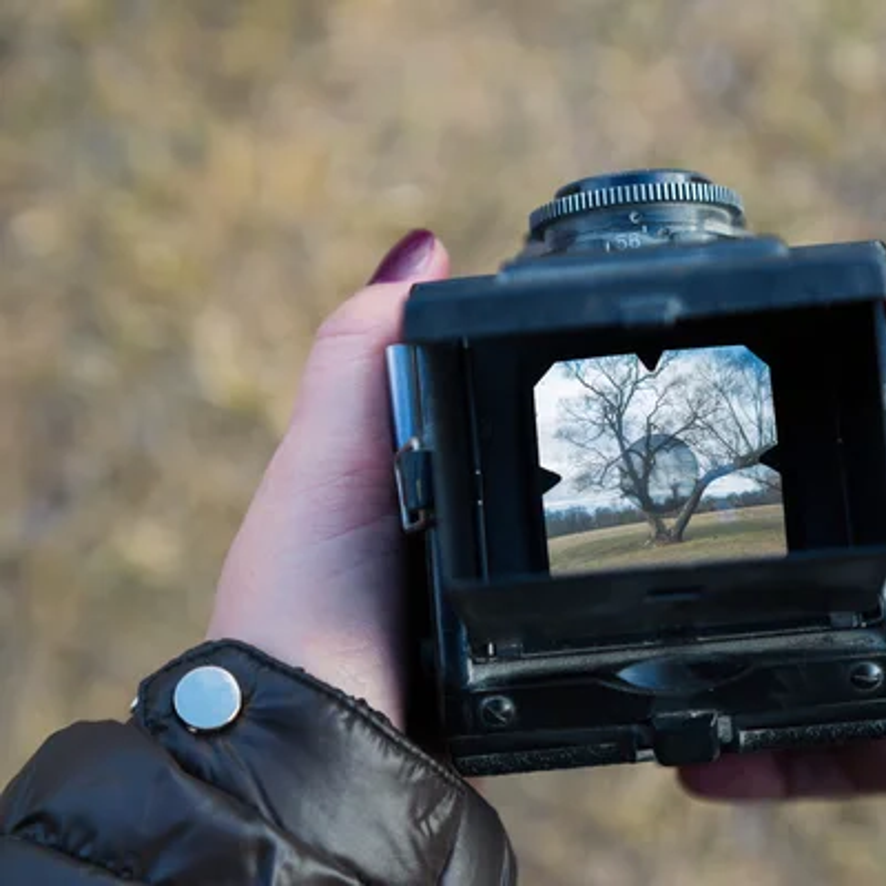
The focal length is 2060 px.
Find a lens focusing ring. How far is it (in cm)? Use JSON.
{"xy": [634, 198], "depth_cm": 39.9}
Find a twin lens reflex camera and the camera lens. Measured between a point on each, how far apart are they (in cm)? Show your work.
Twin lens reflex camera: pixel (667, 495), depth ~ 38.0 cm
Camera lens: pixel (636, 213), depth ~ 39.9 cm
Gap across the image ~ 5.4 cm
Depth gap = 39.9 - 38.0 = 1.9 cm
Distance = sqrt(gap across the image**2 + depth gap**2) = sqrt(5.4**2 + 1.9**2) = 5.7 cm
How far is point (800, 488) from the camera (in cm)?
39.2
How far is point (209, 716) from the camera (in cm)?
38.1
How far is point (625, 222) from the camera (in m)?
0.398
